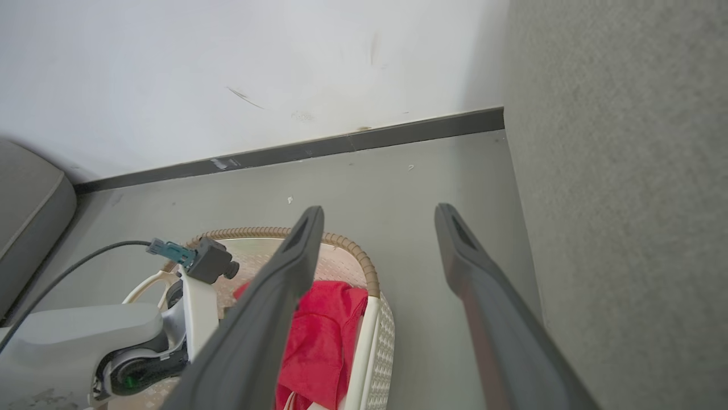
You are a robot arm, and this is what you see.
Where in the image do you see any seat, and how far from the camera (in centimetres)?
(625,170), 9.8 centimetres
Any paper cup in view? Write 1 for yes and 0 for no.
0
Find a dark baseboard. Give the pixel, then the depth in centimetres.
(341,143), 55.3 centimetres
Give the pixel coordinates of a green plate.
green plate not visible
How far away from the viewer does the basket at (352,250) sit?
26.2 centimetres
